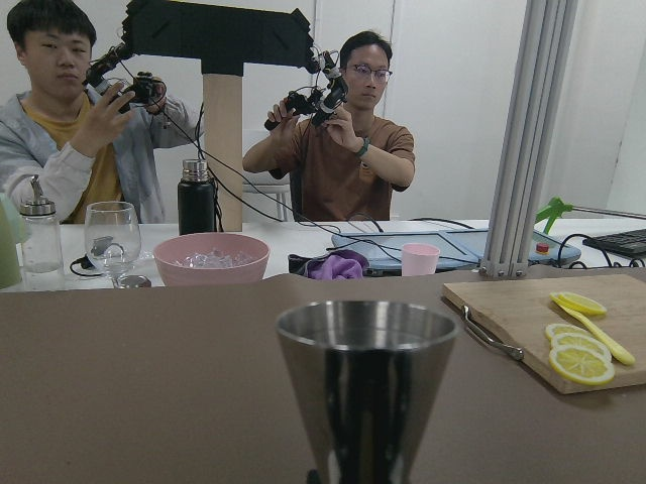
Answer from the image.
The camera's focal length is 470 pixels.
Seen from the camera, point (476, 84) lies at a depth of 2.717m.
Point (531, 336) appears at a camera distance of 0.524m.
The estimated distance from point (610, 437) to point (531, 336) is 0.142m.
